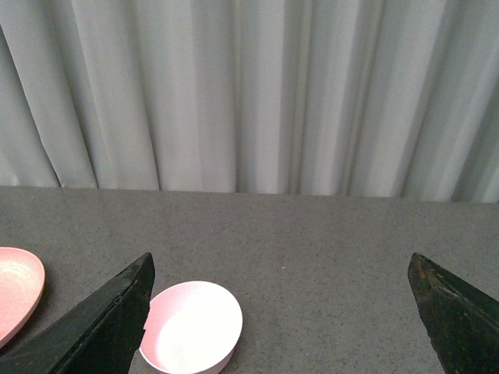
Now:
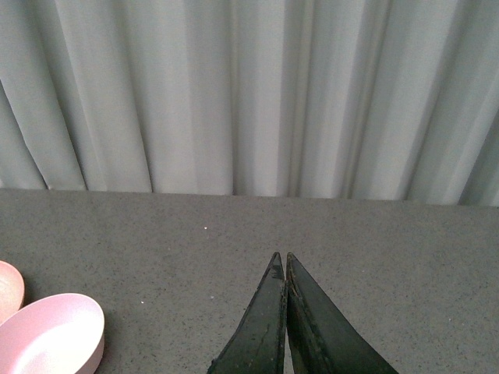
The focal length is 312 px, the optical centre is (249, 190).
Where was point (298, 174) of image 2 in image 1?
[298, 172]
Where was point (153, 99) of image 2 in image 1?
[162, 101]
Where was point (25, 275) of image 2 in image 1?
[44, 263]
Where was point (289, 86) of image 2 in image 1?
[289, 89]
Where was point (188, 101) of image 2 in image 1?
[194, 103]
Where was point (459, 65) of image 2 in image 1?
[448, 68]
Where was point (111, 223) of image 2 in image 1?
[122, 217]
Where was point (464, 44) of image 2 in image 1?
[452, 50]
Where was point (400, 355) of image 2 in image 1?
[390, 334]
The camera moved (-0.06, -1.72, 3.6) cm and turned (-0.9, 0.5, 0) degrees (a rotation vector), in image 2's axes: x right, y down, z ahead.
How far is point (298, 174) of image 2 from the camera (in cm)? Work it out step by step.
Match in image 1: (298, 172)
Lens distortion: small
With the camera's turn undone = (298, 172) rotated by (0.9, -0.5, 0) degrees = (295, 167)
Shift in y = 167 - 174 = -7 px, too small to triangulate
Estimated depth ~ 69.2 cm
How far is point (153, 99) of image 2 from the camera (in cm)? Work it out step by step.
Match in image 1: (162, 101)
Lens distortion: small
With the camera's turn undone = (162, 101) rotated by (0.9, -0.5, 0) degrees = (159, 95)
Shift in x = 159 - 153 = 6 px, too small to triangulate
Estimated depth ~ 57.5 cm
